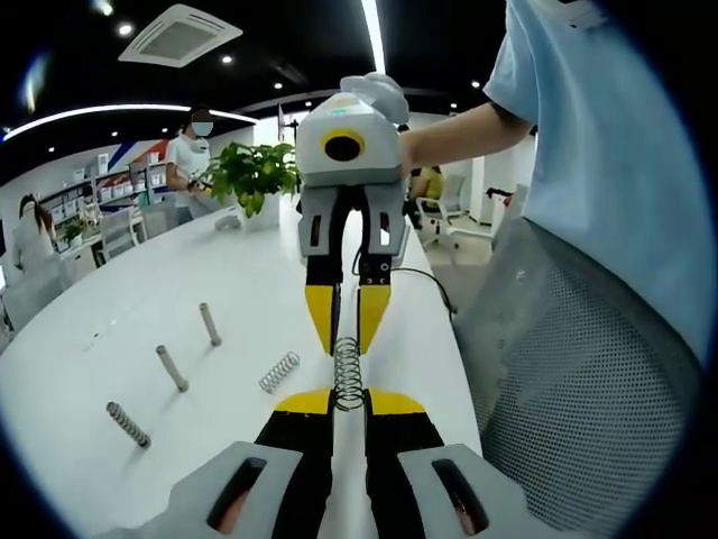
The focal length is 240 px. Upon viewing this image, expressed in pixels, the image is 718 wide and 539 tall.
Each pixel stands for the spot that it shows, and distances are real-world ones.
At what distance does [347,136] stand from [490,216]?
4.644 meters

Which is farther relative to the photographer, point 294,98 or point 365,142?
point 294,98

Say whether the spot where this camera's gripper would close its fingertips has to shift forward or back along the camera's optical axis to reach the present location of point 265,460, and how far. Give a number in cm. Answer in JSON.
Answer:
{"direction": "back", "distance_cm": 6.8}

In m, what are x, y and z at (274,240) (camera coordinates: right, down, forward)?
(-0.228, -0.111, 0.653)

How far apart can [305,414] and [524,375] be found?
0.703 ft

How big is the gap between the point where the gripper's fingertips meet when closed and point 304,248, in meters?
0.105

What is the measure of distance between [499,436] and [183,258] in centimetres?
78.0

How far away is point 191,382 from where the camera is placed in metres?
0.200

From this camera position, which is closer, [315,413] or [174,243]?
[315,413]

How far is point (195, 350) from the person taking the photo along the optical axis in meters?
0.246

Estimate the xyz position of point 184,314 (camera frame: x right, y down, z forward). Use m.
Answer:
(-0.277, 0.059, 0.315)

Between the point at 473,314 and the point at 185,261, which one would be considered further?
the point at 185,261

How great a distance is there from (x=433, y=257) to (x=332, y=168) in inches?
103.46

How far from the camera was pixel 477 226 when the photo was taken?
391.2 cm

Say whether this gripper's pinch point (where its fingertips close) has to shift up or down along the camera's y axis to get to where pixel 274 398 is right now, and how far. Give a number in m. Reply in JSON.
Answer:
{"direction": "down", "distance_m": 0.056}

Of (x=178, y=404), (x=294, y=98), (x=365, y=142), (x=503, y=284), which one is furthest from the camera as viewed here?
(x=294, y=98)

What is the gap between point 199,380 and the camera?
0.671 ft

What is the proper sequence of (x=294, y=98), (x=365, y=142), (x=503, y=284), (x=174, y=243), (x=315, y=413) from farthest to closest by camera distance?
(x=294, y=98), (x=174, y=243), (x=503, y=284), (x=365, y=142), (x=315, y=413)

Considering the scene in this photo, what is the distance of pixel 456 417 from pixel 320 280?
17.0 cm

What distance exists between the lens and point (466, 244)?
120.90 inches

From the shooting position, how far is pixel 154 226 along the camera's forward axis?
1993mm

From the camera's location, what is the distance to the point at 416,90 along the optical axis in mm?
3437

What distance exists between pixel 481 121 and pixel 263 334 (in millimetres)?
398

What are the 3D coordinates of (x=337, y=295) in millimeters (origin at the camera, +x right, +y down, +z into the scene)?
(-11, 11, 160)

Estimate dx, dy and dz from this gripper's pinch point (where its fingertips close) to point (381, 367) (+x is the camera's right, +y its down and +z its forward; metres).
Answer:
(0.027, 0.035, 0.122)

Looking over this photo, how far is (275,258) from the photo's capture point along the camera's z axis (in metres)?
0.528

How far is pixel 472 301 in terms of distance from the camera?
0.925 feet
